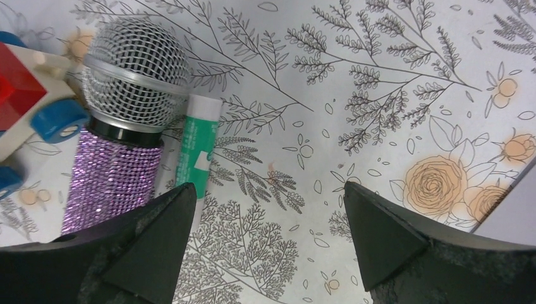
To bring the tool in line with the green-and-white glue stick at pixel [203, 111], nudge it left.
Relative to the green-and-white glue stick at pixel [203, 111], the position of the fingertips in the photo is lower.
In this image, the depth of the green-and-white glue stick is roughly 151 mm.
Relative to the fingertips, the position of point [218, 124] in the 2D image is higher.
